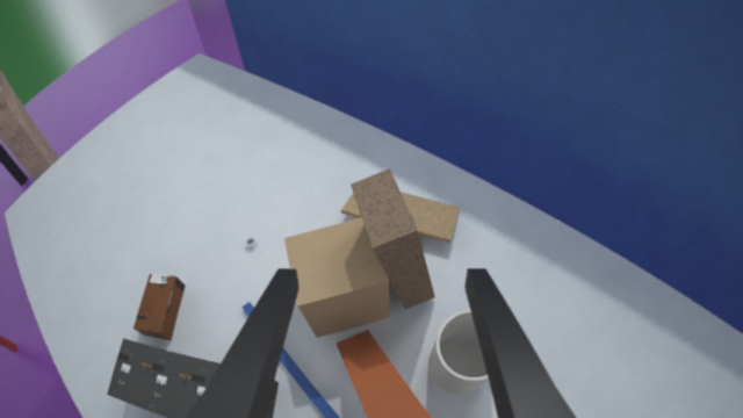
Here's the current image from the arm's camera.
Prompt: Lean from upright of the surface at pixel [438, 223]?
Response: 76 deg

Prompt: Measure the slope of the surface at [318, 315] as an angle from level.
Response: 90 deg

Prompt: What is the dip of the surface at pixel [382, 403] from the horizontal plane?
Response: 48 deg

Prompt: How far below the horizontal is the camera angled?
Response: 53 deg

